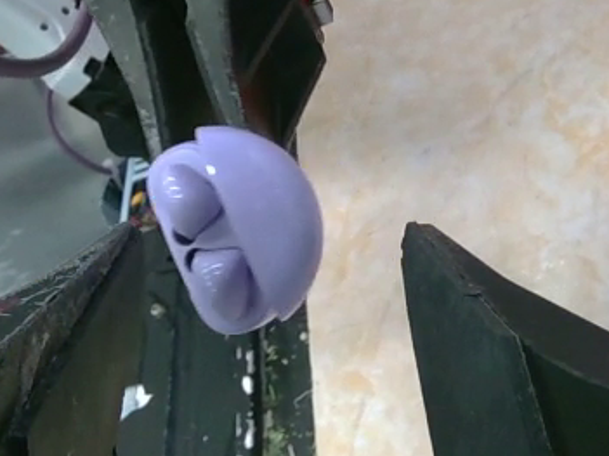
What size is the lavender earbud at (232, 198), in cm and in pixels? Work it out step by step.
Real size ~ 4.6 cm
Edge pixels: (203, 129), (283, 318)
Size in pixels = sqrt((283 - 203)**2 + (318 - 129)**2) = 205 px
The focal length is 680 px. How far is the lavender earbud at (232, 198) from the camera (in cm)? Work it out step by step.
Depth = focal length * real size / size in pixels = 680 * 4.6 / 205 = 15.3 cm
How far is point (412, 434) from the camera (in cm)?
38.1
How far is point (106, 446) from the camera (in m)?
0.115
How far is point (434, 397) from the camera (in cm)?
11.9
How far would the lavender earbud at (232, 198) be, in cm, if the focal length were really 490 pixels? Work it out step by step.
Depth = focal length * real size / size in pixels = 490 * 4.6 / 205 = 11.0 cm
